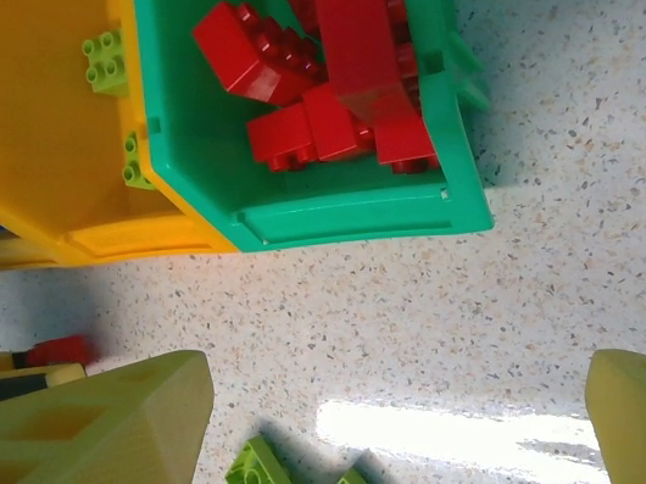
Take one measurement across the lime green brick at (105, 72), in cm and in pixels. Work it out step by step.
True size ≈ 3.3 cm
Edges: (100, 36), (108, 94)
Size in the image = √((108 − 100)² + (94 − 36)²) = 59 px
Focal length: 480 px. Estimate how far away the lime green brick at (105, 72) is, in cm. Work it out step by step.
Depth = focal length × true size / size in the image = 480 × 3.3 / 59 = 26.8 cm
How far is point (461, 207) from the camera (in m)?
0.179
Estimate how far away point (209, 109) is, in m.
0.203
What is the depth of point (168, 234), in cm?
24.0
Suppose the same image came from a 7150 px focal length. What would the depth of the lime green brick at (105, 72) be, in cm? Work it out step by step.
Depth = focal length × true size / size in the image = 7150 × 3.3 / 59 = 399.9 cm
